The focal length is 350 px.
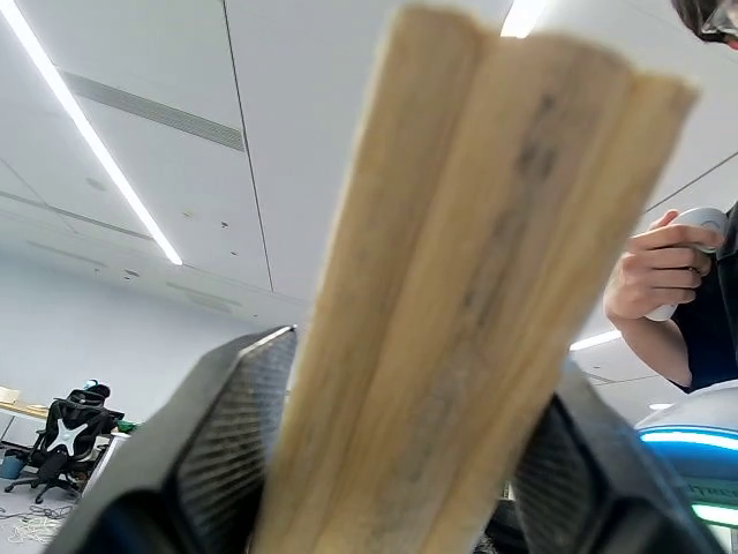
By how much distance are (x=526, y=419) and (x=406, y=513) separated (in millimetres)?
30

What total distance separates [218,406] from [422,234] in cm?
4.6

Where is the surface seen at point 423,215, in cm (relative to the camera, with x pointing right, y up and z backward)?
(0.8, 1.5, -6.1)

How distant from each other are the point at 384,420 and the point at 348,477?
0.53 inches

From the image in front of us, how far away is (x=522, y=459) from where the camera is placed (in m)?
0.068

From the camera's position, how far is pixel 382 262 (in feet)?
0.197

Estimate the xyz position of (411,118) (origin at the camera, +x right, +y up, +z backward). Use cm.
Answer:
(0.5, 3.0, -5.7)

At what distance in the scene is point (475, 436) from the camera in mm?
64

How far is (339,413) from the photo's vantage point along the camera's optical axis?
0.207 ft

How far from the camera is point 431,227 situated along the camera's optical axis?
60 mm

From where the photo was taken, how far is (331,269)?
0.063 metres

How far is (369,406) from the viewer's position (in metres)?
0.063

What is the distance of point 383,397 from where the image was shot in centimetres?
6.2

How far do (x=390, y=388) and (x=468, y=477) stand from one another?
0.023 meters

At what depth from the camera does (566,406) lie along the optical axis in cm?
6.1

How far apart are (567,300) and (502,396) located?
20 millimetres

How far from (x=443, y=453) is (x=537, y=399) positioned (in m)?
0.020

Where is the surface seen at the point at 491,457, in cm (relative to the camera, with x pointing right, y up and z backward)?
(2.1, -2.9, -6.5)
